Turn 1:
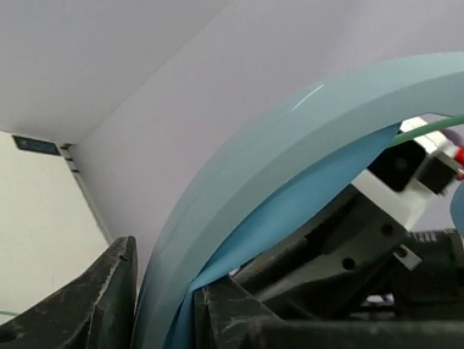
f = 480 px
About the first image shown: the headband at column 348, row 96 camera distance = 107 mm
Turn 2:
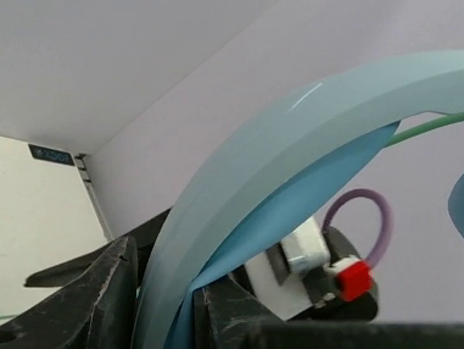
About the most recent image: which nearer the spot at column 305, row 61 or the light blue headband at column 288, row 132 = the light blue headband at column 288, row 132
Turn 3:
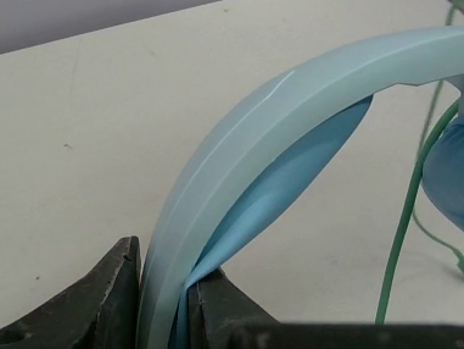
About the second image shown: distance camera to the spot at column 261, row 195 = 105 mm
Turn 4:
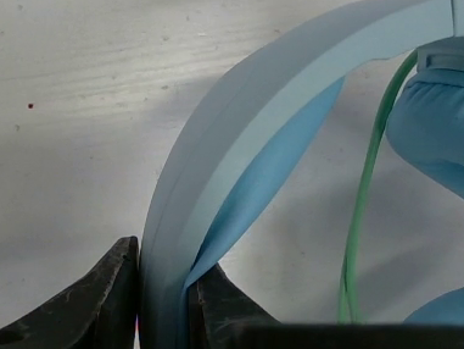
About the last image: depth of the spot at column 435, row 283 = 288 mm
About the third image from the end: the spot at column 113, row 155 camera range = 986 mm
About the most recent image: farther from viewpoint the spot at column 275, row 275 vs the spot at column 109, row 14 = the spot at column 275, row 275
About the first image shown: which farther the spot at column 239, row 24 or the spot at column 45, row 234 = the spot at column 239, row 24
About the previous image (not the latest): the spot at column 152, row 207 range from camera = 475 mm
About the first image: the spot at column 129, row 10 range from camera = 749 mm
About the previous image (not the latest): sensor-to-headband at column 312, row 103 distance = 110 mm
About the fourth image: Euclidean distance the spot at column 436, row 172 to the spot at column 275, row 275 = 113 mm
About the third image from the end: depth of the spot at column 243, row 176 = 105 mm
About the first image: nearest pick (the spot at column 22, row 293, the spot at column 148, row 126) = the spot at column 22, row 293
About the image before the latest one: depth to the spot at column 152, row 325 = 109 mm
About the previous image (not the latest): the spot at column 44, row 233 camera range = 442 mm
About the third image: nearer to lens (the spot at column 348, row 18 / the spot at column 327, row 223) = the spot at column 327, row 223
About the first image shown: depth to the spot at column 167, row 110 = 902 mm
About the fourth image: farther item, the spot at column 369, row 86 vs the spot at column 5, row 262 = the spot at column 369, row 86
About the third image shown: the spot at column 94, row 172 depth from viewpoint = 489 mm
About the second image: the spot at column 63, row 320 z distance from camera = 79 mm
